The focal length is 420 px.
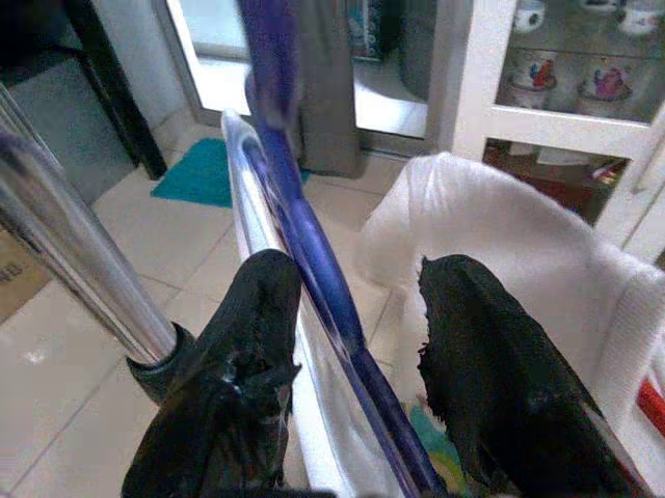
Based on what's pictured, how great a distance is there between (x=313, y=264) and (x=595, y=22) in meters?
0.756

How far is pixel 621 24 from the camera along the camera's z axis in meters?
0.624

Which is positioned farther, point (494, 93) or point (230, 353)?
point (494, 93)

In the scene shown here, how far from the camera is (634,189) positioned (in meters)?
0.728

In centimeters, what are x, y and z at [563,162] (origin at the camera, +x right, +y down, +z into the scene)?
(42.7, -15.0, 77.1)

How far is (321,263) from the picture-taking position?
9.9 centimetres

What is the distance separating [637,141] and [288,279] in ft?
2.596

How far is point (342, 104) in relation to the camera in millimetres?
1078

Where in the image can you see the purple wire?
(312, 270)

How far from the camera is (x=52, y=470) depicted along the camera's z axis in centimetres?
86.3

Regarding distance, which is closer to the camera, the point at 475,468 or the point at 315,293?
the point at 475,468

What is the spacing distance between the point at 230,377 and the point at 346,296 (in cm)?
4.3

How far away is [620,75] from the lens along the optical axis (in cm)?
68.4

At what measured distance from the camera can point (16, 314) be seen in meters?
1.127

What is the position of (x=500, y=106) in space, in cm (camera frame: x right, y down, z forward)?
(28.1, -23.0, 70.0)

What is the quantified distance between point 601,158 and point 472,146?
0.774 ft

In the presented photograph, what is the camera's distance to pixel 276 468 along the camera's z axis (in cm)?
6.6
